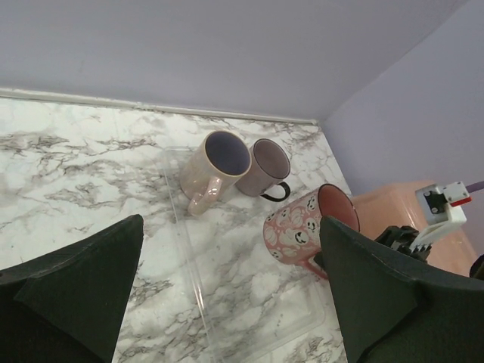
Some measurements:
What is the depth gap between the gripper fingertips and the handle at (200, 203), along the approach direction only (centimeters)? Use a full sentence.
Along where the gripper points, the separation between its tips and the handle at (200, 203) is 19 cm.

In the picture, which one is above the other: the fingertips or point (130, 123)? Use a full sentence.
Point (130, 123) appears above the fingertips in the picture.

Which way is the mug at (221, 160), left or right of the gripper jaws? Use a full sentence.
To line up with the mug at (221, 160), the gripper must shift left.

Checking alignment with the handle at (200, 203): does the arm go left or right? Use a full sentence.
To line up with the handle at (200, 203), the gripper must shift left.

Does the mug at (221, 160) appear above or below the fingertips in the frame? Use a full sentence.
In the frame, the mug at (221, 160) is above the fingertips.

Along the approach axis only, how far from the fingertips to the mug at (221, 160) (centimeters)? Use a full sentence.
The along-axis distance from the fingertips to the mug at (221, 160) works out to 27 cm.

